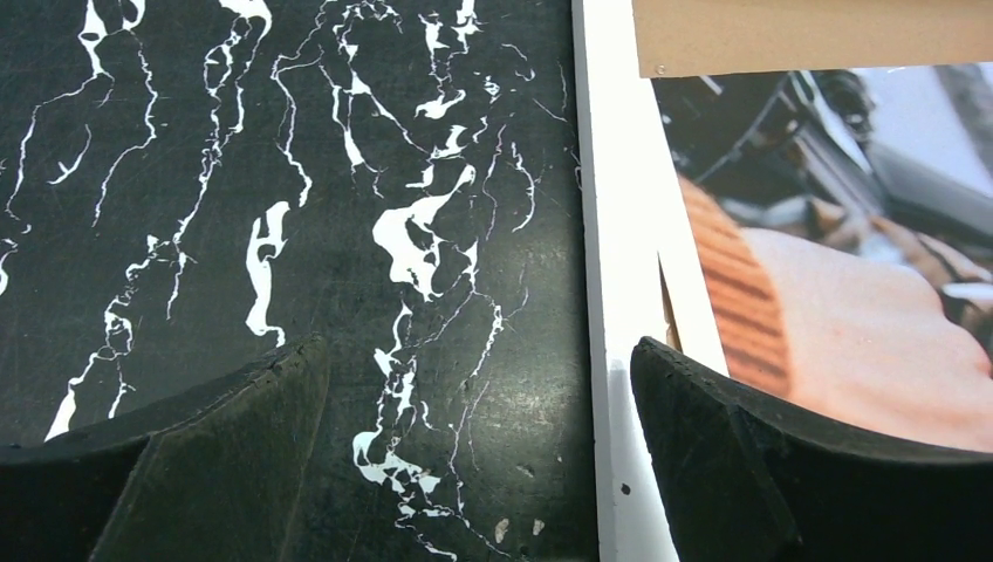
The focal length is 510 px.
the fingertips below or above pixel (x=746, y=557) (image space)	above
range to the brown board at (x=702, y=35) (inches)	9.0
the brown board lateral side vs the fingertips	right
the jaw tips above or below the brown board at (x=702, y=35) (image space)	below
